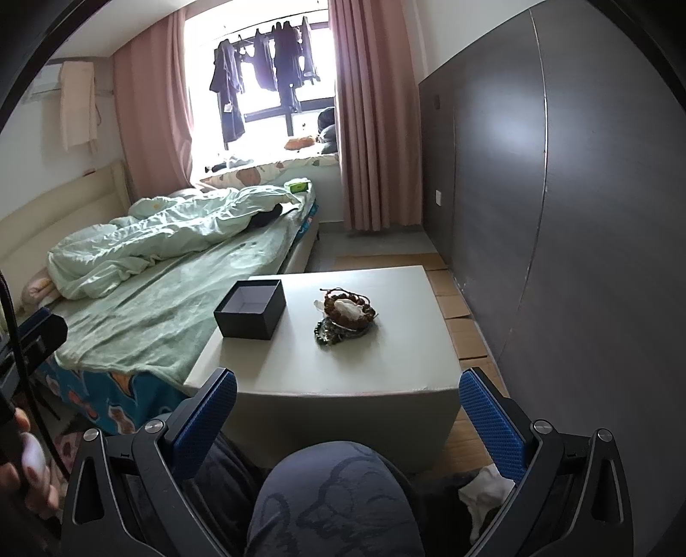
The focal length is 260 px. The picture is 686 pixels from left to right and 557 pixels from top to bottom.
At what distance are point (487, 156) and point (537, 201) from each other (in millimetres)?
355

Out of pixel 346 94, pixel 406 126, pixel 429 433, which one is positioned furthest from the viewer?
pixel 406 126

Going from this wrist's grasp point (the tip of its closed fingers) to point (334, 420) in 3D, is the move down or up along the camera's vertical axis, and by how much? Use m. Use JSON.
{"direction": "down", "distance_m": 0.151}

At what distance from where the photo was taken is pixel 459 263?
4.105 ft

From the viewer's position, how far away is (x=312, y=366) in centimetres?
38.7

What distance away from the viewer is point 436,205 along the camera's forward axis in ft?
5.089

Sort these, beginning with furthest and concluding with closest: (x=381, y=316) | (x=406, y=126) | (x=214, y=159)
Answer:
(x=214, y=159)
(x=406, y=126)
(x=381, y=316)

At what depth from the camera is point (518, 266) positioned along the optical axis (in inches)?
27.22

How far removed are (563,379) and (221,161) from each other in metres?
2.907

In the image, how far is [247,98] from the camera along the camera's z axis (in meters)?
2.099

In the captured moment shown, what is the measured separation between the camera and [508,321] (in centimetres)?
77.3

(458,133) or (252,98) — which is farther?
(252,98)

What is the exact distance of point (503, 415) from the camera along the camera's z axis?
0.226ft

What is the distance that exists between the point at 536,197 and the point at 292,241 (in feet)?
3.192

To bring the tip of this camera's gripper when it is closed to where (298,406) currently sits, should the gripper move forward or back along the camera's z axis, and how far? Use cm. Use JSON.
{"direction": "forward", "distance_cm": 21.8}

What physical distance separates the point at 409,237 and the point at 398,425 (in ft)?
5.607

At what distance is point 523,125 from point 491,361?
0.819 meters

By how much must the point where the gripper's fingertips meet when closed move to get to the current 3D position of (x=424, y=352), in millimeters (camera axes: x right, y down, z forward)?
(118, 52, 254)

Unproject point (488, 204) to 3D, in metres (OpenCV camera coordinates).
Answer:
(0.540, -0.342, 0.858)

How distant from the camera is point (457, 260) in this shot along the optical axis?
1.278 meters

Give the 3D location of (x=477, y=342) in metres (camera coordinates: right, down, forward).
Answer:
(0.527, 0.196, 0.952)

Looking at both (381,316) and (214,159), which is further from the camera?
(214,159)

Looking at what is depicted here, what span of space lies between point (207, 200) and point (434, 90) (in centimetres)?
148.7

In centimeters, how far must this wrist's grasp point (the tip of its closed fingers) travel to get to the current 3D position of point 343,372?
25.3

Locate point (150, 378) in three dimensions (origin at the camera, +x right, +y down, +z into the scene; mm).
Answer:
(-358, 155, 369)

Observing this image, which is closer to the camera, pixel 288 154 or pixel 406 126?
pixel 406 126

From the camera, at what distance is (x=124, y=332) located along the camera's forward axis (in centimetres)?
48.6
